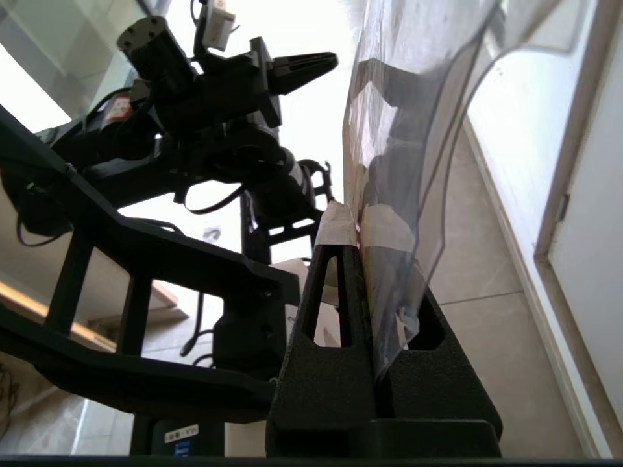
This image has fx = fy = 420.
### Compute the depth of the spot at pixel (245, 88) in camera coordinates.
18.4 inches

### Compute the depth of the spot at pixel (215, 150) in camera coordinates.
19.7 inches

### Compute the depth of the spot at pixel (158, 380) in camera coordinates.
7.8 inches

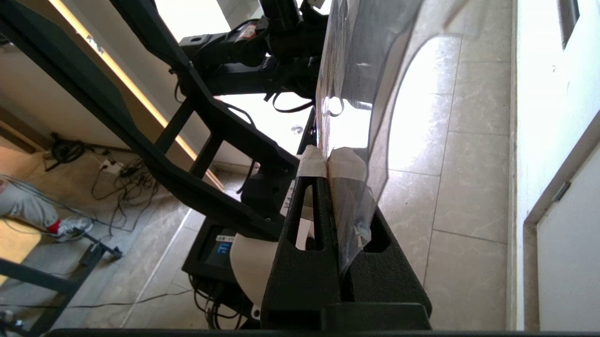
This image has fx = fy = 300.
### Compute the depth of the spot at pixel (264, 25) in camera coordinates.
19.9 inches

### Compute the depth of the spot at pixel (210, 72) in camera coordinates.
23.9 inches

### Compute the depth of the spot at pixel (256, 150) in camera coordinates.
12.6 inches

